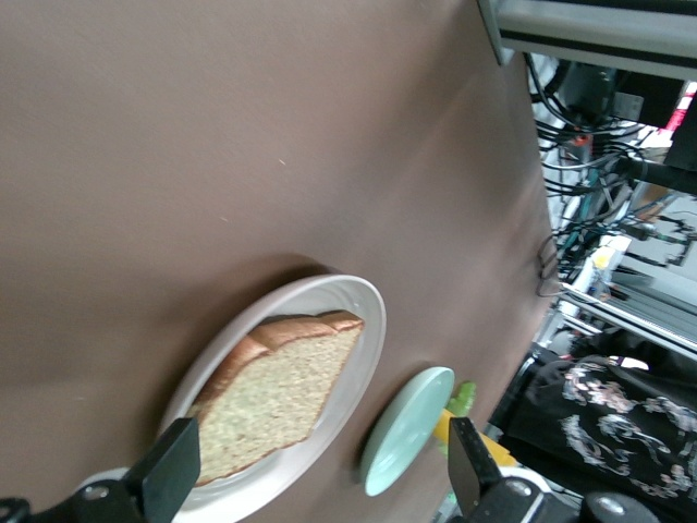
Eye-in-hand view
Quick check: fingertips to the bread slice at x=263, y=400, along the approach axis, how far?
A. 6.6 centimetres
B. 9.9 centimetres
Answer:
B.
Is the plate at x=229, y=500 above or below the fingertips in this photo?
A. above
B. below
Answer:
B.
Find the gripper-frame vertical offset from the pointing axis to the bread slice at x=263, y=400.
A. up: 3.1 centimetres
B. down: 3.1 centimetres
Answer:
B.
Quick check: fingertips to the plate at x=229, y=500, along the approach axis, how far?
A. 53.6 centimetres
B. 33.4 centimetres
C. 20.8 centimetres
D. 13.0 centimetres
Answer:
D.
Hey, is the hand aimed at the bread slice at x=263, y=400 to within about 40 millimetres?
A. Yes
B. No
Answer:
B.
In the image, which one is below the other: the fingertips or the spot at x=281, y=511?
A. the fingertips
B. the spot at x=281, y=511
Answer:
B.
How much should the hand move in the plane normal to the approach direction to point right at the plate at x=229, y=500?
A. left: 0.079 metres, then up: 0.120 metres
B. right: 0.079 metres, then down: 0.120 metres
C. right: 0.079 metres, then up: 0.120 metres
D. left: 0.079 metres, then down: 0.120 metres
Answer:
D.
